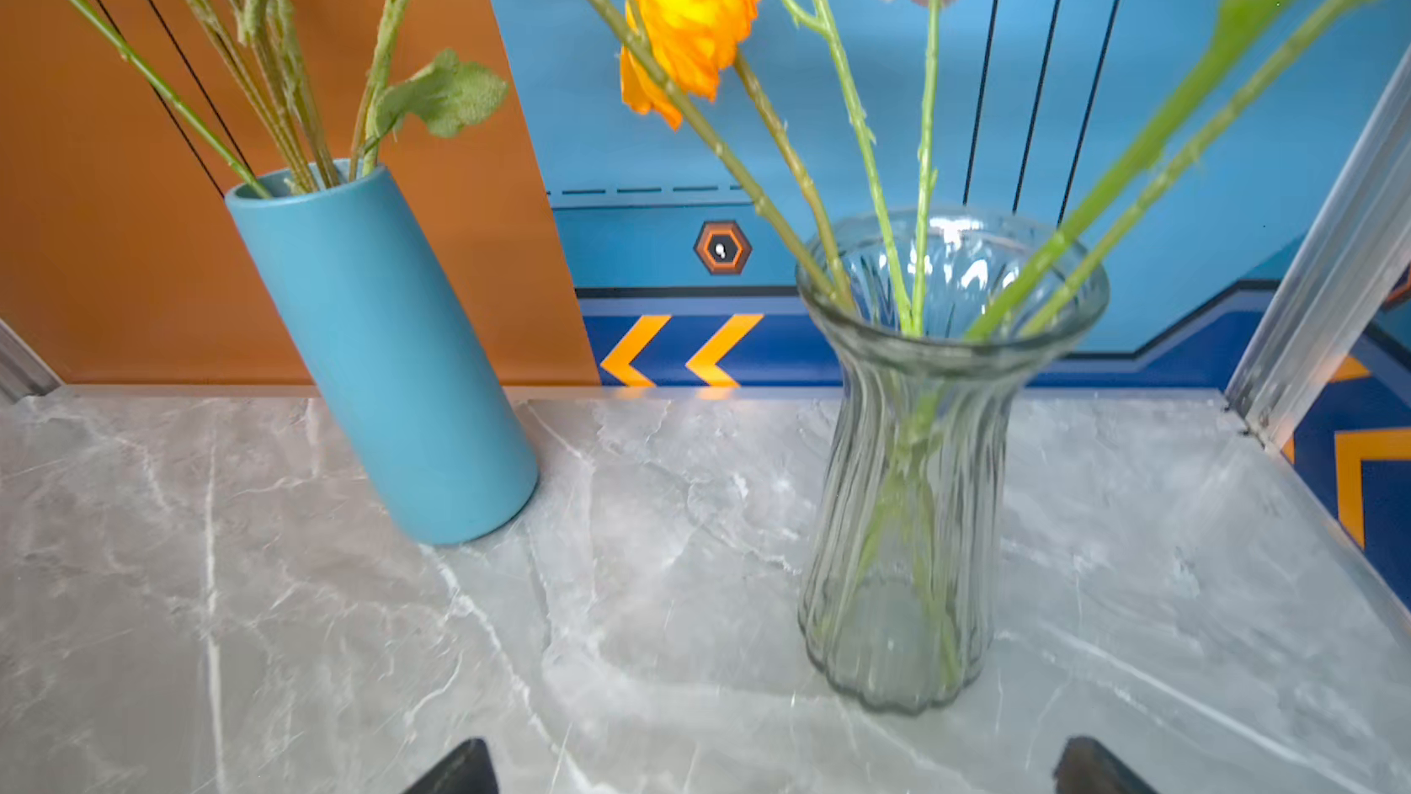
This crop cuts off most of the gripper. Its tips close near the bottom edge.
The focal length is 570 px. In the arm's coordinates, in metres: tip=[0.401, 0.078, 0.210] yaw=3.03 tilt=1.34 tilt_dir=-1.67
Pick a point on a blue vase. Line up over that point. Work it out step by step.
Blue vase: at (338, 246)
Spot straight below the gripper: below the picture
Error right in the picture ~ -0.213 m
Error up in the picture ~ 0.234 m
Picture right, in the arm's axes = (cos(yaw), sin(yaw)) = (cos(3.03), sin(3.03)) = (-0.994, 0.111)
Picture up, in the arm's axes = (-sin(yaw), cos(yaw)) = (-0.111, -0.994)
Move = error right * picture right + error up * picture up = -0.213 * (-0.994, 0.111) + 0.234 * (-0.111, -0.994) = (0.186, -0.256) m
New position = tip + move = (0.401, 0.078) + (0.186, -0.256) = (0.587, -0.178) m
Length of the move = sqrt(0.186**2 + (-0.256)**2) = 0.316 m
Already lined up (within 0.02 m)? 0.316 >= 0.02, so no
